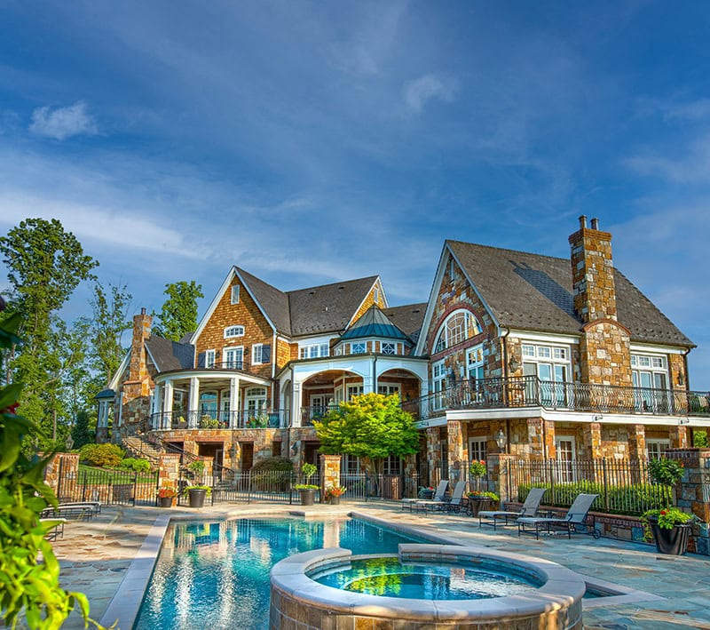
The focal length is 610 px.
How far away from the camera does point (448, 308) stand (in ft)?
92.6

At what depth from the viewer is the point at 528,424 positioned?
21.9 meters

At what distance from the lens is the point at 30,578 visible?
1531mm

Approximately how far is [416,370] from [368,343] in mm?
3247

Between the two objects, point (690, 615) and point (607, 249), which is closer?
point (690, 615)

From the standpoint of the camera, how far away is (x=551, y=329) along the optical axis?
24406mm

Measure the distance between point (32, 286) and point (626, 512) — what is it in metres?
36.7

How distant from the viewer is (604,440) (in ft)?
79.6

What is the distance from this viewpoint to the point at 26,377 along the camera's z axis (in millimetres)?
30156

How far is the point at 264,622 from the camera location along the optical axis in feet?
24.8

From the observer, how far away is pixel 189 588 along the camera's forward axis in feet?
30.5

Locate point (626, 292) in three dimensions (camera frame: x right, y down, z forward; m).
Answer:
(13.10, -1.07, 29.70)

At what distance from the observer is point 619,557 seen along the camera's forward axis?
11.4m

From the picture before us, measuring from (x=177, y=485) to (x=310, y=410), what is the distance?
34.8 feet

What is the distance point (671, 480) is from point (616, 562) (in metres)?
2.56

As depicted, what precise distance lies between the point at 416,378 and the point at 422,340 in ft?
6.93

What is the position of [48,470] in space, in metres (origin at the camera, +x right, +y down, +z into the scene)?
(-9.25, 4.68, 18.55)

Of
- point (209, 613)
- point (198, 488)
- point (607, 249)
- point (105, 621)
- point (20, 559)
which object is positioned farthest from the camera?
point (607, 249)

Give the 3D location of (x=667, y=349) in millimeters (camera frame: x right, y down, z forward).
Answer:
(13981, 1547, 27484)

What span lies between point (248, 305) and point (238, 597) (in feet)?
97.4

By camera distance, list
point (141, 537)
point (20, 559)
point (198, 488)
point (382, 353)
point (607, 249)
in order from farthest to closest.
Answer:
point (382, 353)
point (607, 249)
point (198, 488)
point (141, 537)
point (20, 559)

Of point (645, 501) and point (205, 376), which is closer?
point (645, 501)

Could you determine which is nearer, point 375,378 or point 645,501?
point 645,501
